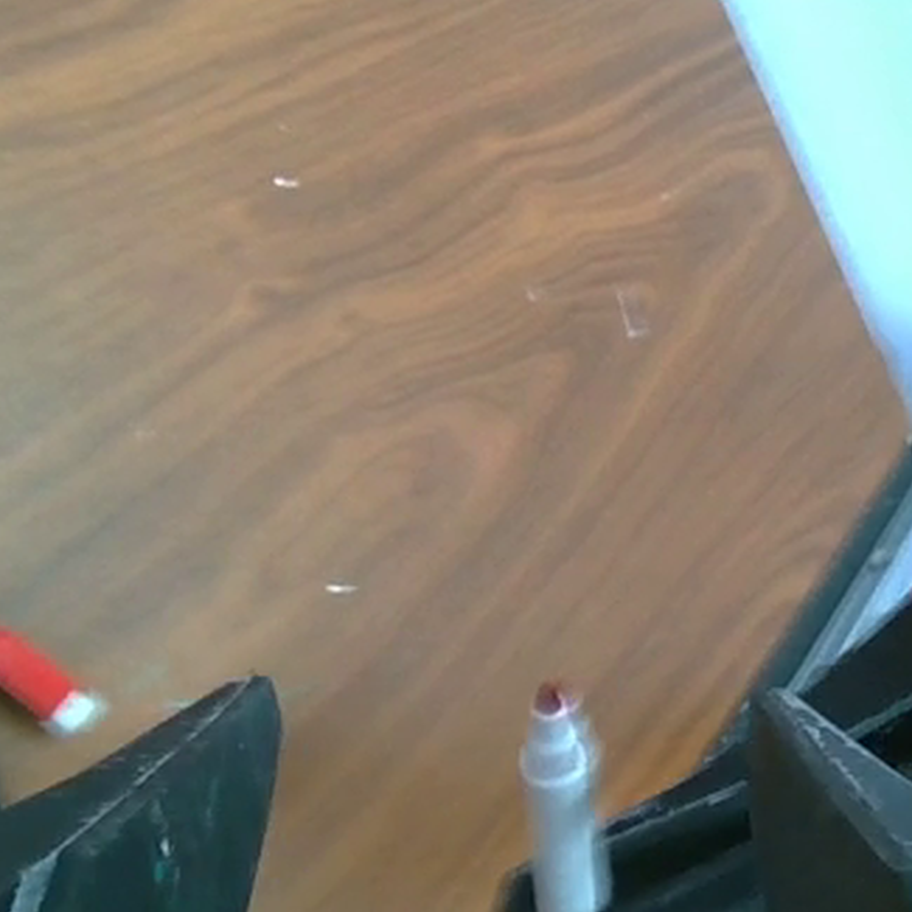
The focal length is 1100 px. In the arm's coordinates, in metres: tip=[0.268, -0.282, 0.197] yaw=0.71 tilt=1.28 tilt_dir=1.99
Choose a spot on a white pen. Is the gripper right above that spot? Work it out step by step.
White pen: at (559, 764)
Going straight down, the gripper lands at: (507, 708)
Offset right in the picture ≈ 0.008 m
Offset up in the picture ≈ -0.008 m
Picture right, in the arm's axes = (cos(yaw), sin(yaw)) = (cos(0.71), sin(0.71)) = (0.758, 0.652)
Picture up, in the arm's axes = (-sin(yaw), cos(yaw)) = (-0.652, 0.758)
Move = offset right * picture right + offset up * picture up = 0.008 * (0.758, 0.652) + (-0.008) * (-0.652, 0.758) = (0.011, -0.001) m
Goal = tip + move = (0.268, -0.282) + (0.011, -0.001) = (0.279, -0.283) m
Distance to move = sqrt(0.011^2 + (-0.001)^2) = 0.011 m
Lined up (within 0.02 m)? 0.011 < 0.02, so yes
